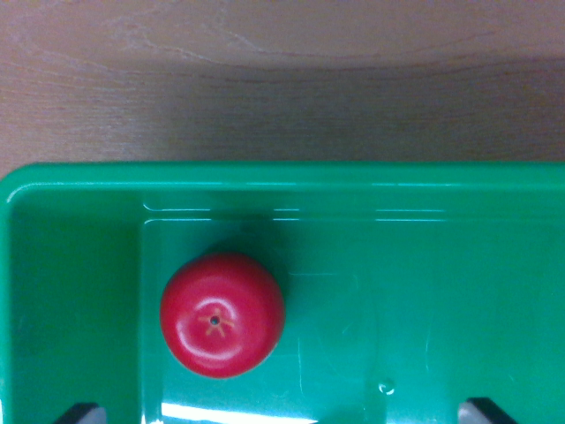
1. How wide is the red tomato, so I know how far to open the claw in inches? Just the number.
2.8
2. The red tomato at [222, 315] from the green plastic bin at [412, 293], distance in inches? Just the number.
5.4
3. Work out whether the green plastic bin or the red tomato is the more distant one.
green plastic bin
